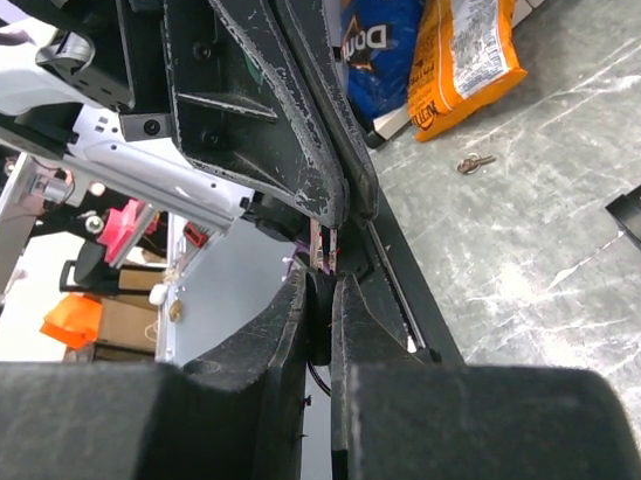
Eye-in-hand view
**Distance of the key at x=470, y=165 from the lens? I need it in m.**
0.49m.

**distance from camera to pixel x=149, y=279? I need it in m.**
1.97m.

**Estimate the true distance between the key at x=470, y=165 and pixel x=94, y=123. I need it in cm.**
40cm.

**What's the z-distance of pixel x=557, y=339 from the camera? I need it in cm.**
36cm.

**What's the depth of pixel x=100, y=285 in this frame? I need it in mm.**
1841mm.

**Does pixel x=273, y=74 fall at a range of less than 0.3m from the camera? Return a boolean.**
True

